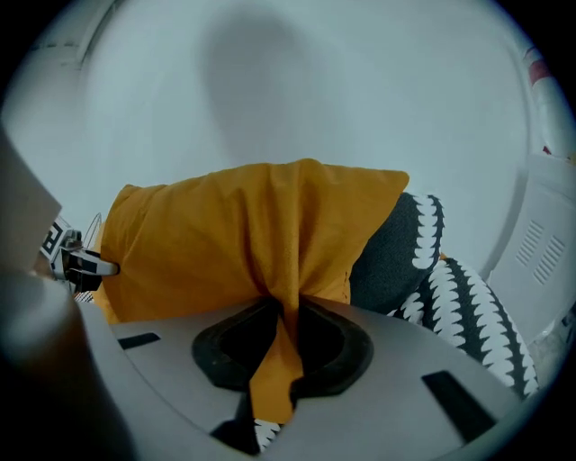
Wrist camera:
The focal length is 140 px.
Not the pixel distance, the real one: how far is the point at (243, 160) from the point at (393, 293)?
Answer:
15.3 inches
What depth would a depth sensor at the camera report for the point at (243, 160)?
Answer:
10.3 inches
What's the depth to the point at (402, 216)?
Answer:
7.1 inches
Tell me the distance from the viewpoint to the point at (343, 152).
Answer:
8.5 inches
